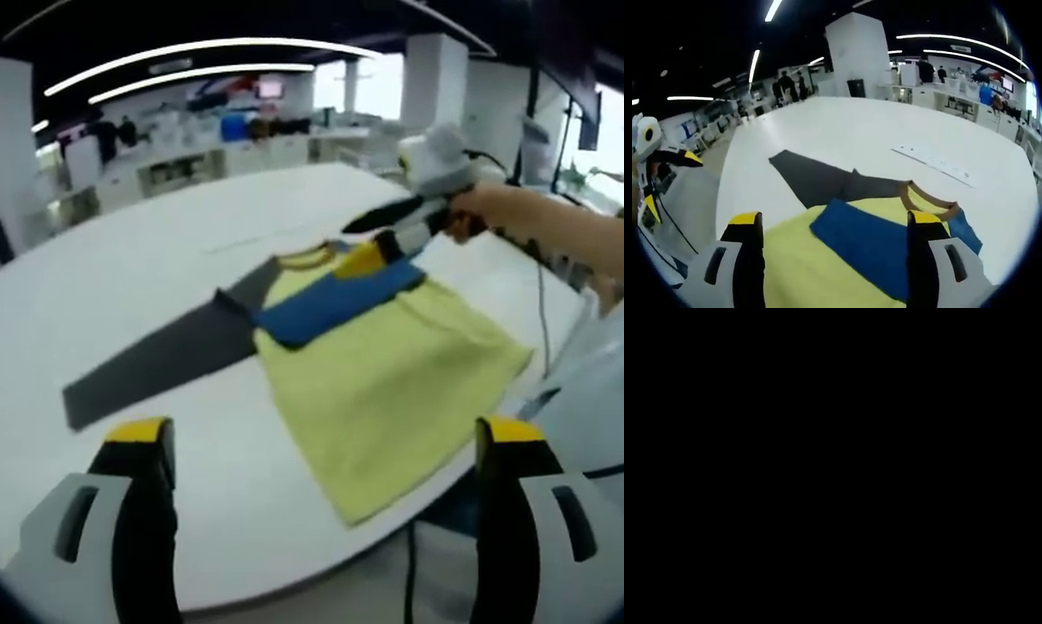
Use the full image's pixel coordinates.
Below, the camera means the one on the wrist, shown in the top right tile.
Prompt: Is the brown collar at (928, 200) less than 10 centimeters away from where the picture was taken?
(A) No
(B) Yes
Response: A

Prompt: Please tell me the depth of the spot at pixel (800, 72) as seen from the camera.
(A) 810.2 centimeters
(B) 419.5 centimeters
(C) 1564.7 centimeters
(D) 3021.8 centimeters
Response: B

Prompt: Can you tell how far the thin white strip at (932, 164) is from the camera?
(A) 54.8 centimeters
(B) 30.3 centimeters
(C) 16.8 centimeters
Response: B

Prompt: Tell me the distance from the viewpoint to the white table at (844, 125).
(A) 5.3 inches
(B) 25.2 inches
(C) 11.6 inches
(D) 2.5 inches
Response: B

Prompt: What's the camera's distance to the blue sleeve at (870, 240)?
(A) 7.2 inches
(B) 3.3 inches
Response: A

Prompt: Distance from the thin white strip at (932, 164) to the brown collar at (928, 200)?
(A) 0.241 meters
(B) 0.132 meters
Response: B

